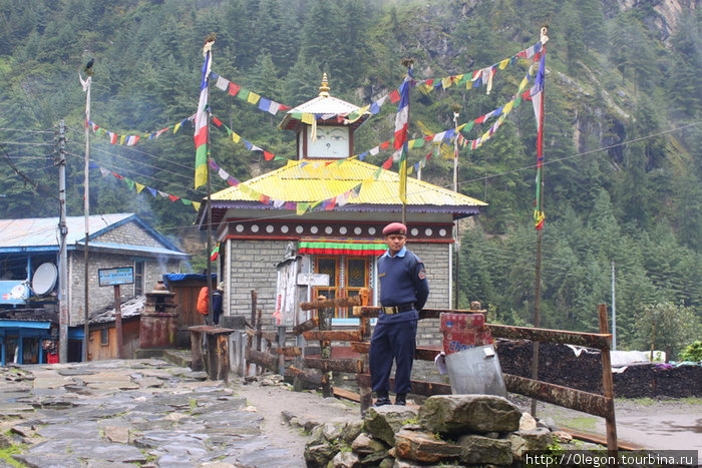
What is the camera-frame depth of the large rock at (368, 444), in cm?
555.1
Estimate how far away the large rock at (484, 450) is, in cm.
506.6
